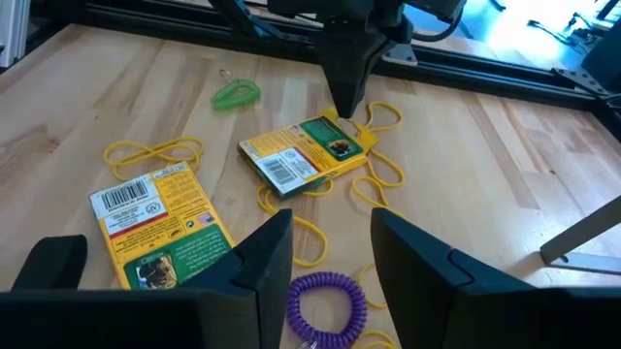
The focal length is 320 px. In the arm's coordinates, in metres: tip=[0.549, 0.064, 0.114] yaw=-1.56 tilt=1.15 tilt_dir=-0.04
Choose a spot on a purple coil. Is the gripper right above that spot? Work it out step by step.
Purple coil: pixel (325, 301)
Where the gripper would land: (303, 336)
Gap right in the image ≈ 0.014 m
Gap up in the image ≈ 0.024 m
Image right, in the arm's axes = (cos(yaw), sin(yaw)) = (cos(-1.56), sin(-1.56)) = (0.011, -1.000)
Image up, in the arm's axes = (-sin(yaw), cos(yaw)) = (1.000, 0.011)
Move = gap right · image right + gap up · image up = 0.014 · (0.011, -1.000) + 0.024 · (1.000, 0.011) = (0.024, -0.014) m
New position = tip + move = (0.549, 0.064) + (0.024, -0.014) = (0.573, 0.050) m
Length of the move = √(0.024² + (-0.014)²) = 0.028 m
Lined up (within 0.02 m)? 0.028 ≥ 0.02, so no
